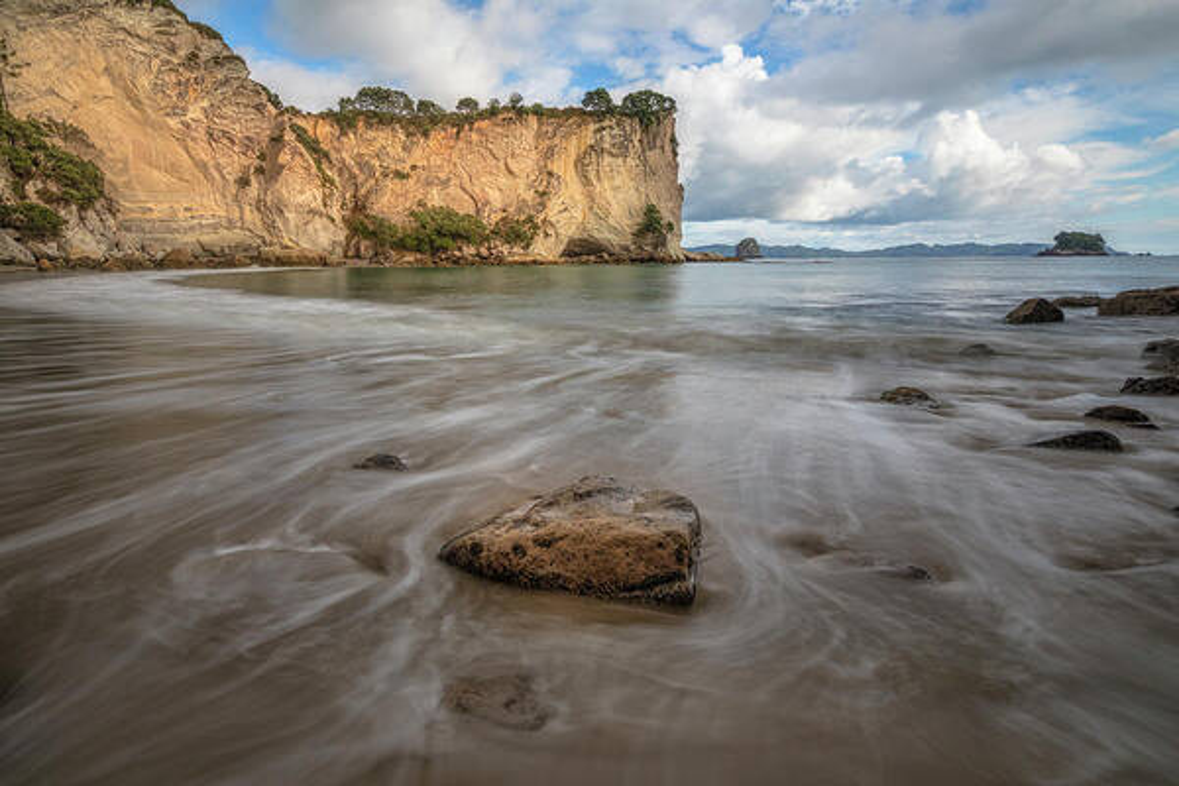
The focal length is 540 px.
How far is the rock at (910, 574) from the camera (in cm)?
187.7
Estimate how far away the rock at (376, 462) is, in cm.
292.8
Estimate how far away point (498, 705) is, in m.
1.284
